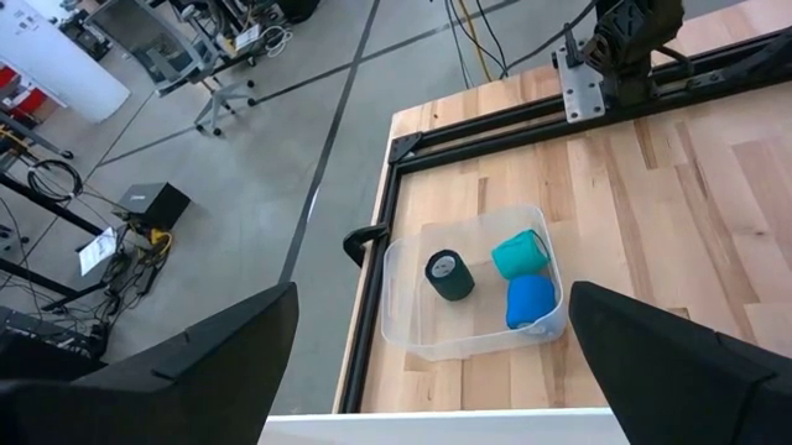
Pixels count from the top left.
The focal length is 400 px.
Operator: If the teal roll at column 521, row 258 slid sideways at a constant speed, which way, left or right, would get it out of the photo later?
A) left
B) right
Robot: A
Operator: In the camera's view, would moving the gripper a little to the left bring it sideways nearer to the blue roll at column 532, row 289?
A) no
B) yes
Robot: A
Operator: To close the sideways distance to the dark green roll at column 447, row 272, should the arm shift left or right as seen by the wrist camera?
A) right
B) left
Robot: A
